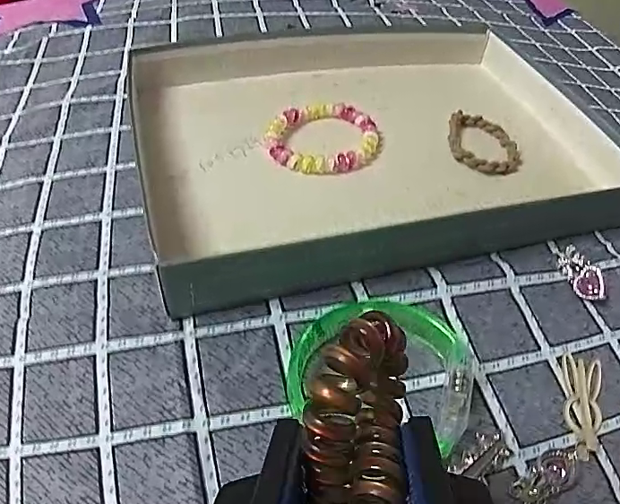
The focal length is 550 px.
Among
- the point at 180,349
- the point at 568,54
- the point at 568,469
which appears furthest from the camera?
the point at 568,54

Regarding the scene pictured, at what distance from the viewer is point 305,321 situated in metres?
0.237

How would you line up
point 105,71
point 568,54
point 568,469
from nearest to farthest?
1. point 568,469
2. point 105,71
3. point 568,54

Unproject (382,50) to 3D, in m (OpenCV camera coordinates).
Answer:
(0.053, -0.155, 0.403)

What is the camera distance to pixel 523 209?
25.6 centimetres

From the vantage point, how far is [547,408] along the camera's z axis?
0.700 ft

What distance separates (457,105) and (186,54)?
193 mm

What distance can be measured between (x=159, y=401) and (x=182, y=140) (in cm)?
17.2

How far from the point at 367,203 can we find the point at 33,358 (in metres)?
0.182

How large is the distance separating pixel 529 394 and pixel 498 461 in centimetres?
3.8

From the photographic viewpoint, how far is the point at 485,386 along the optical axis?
219 millimetres

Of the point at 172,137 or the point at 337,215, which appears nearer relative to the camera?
the point at 337,215

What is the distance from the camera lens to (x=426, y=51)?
16.31 inches

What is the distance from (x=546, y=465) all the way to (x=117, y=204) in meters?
0.243

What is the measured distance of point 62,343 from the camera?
0.724 feet

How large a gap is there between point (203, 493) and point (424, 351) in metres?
0.110

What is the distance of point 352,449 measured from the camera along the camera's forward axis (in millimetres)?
102

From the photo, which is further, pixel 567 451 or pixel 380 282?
pixel 380 282

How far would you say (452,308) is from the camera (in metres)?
0.248

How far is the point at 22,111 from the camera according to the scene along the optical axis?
0.350 meters

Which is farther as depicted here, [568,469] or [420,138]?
[420,138]

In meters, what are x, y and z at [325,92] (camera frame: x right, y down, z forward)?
(0.010, -0.110, 0.371)

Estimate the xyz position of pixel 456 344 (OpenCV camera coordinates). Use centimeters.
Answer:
(5.9, 3.7, 21.7)
